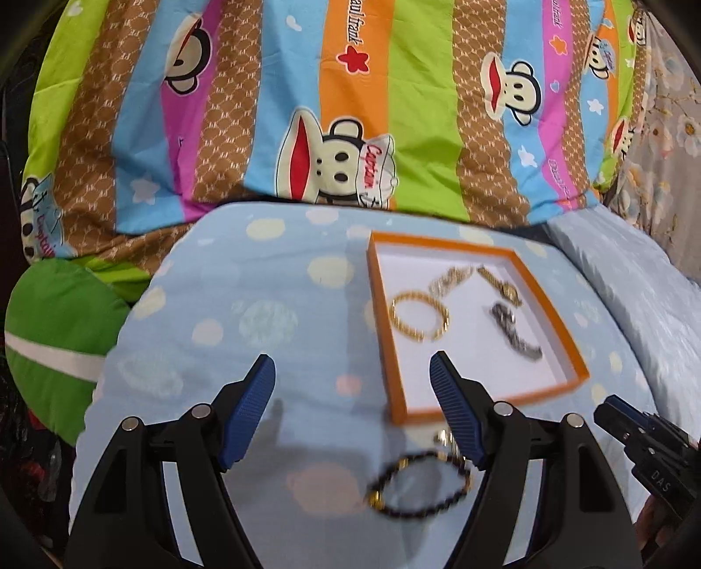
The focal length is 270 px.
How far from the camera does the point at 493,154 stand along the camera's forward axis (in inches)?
17.86

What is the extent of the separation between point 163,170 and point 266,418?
0.468 metres

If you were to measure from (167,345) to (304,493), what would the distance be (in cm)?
16.1

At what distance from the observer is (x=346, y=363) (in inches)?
8.16

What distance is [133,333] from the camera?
18.9 cm

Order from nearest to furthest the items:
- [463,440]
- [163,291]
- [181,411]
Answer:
[463,440] < [181,411] < [163,291]

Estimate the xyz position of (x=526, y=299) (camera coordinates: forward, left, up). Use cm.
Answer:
(28.9, -22.3, -2.0)

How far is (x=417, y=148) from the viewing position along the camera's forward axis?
43.8 cm

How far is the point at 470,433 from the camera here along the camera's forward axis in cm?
6.9

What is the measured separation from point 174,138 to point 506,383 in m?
0.627

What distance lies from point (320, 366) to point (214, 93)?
1.721ft

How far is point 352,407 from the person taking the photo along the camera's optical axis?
0.180 metres

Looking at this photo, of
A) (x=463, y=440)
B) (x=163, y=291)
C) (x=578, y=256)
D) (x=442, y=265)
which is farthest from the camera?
(x=578, y=256)

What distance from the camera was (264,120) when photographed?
390 millimetres

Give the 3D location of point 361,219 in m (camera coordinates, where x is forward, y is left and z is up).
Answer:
(0.370, -0.016, 0.091)

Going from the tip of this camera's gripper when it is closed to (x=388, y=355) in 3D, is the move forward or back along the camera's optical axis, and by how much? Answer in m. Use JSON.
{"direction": "forward", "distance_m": 0.065}

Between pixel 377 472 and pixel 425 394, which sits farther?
pixel 425 394

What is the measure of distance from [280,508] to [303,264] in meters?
0.232

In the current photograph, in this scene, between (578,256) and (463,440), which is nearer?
(463,440)

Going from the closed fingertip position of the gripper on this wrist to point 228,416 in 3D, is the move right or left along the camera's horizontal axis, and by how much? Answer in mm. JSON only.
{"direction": "left", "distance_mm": 38}

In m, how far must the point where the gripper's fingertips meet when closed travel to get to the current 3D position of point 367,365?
0.085

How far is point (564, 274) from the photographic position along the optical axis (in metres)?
0.354

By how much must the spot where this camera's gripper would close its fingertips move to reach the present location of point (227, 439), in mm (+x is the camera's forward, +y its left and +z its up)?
(-67, 35, -10)

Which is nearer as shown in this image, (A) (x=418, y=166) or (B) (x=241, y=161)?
(B) (x=241, y=161)

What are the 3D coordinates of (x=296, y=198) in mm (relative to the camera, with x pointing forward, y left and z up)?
(430, 89, 142)

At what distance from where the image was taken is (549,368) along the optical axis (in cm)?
21.5

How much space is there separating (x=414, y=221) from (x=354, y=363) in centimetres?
25.6
